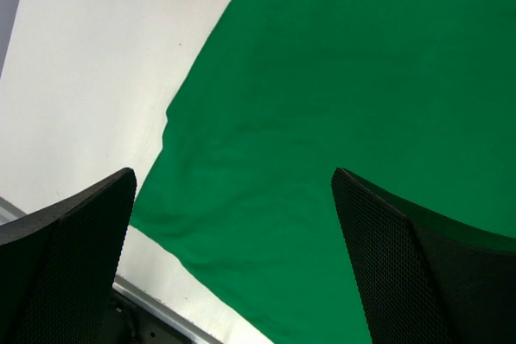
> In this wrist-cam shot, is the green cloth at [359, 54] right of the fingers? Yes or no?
yes
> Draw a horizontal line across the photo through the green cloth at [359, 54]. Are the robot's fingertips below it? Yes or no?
Yes.
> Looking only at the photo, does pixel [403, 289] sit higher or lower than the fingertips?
Pixel [403, 289] is lower in the photo.
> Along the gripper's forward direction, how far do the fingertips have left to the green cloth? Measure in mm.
The green cloth: 175 mm.
